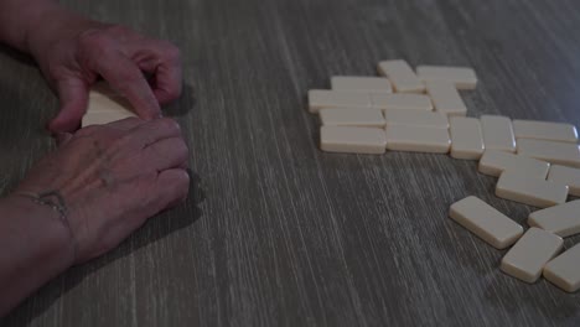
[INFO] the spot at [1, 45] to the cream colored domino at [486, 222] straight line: 38.1 cm.
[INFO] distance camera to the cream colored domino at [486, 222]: 62.1 cm.
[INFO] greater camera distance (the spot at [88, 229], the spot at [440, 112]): The spot at [440, 112].
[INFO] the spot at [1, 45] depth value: 75.3 cm.
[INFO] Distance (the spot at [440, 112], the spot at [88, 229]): 27.3 cm.
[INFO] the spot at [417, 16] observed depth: 84.4 cm.
